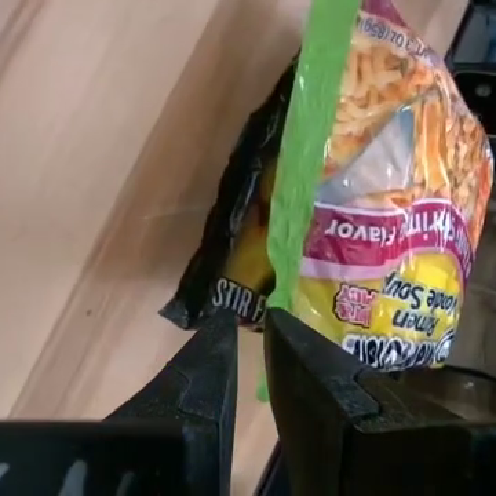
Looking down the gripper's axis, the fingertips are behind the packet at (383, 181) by 0.033 m.
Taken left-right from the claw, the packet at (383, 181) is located 0.041 m right.
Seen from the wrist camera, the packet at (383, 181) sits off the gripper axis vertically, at 0.030 m up.
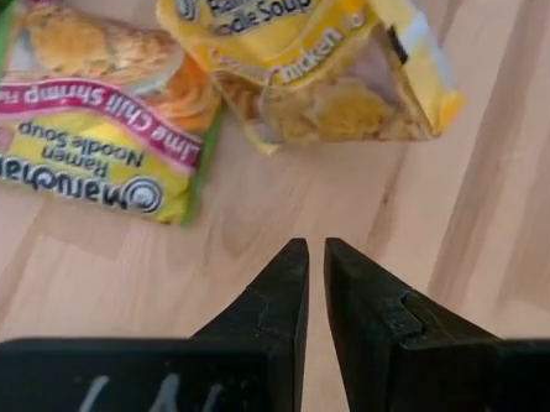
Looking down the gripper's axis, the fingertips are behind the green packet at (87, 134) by 0.108 m.
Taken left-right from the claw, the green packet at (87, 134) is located 0.112 m left.
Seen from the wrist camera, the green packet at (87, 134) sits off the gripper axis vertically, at 0.014 m up.
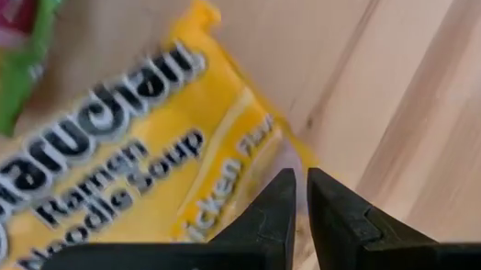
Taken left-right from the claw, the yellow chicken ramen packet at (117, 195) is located 0.071 m left.
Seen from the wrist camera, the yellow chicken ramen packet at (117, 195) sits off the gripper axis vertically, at 0.006 m down.
